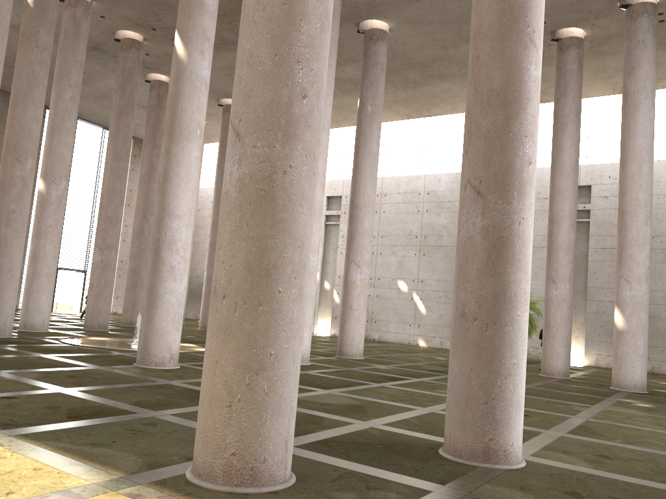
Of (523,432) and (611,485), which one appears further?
(523,432)

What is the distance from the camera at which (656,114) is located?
22685 millimetres

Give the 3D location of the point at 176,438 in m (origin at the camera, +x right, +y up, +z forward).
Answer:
(-1.55, -1.88, 5.73)

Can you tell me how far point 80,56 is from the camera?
17.9 metres

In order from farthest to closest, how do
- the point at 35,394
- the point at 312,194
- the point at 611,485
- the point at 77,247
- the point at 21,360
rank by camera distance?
the point at 77,247 → the point at 21,360 → the point at 35,394 → the point at 611,485 → the point at 312,194

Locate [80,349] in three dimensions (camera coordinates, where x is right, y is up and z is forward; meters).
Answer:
(-5.78, -2.28, 13.19)

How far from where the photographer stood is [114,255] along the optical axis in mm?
19838

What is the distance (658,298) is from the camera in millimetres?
21807

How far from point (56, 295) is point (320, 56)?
95.3 feet

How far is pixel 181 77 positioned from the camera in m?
11.6

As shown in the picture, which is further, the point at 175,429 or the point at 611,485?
the point at 175,429

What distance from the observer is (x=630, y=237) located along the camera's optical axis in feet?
48.8

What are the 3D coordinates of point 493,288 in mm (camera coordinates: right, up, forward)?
(1641, -394, 5880)

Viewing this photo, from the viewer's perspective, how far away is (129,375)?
9713 millimetres

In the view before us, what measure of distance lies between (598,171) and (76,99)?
19696 millimetres

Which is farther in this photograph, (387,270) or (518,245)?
(387,270)

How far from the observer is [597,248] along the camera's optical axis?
2321 cm

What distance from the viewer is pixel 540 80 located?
630 centimetres

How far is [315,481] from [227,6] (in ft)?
54.6

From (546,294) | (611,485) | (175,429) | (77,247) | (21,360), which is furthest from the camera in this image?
(77,247)

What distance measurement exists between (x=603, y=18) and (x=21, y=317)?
1911cm

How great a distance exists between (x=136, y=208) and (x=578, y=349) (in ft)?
62.0

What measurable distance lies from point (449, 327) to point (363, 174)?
440 inches
